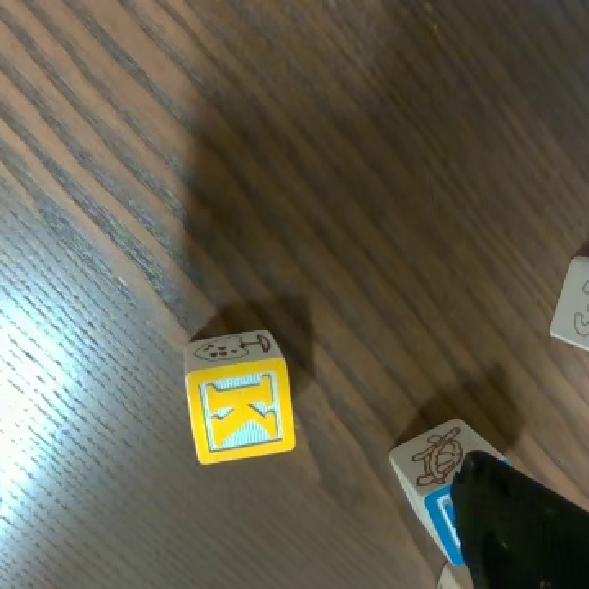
width of the wooden cube seen at (x=238, y=382)? Roughly is fine. Answer: 30 mm
I'd like to know the distance between the white cube seen at (x=426, y=458) and the wooden cube seen at (x=238, y=382). Roughly is fine. Answer: 79 mm
Say which is more distant from the camera: the wooden cube seen at (x=238, y=382) or the white cube seen at (x=426, y=458). Answer: the white cube
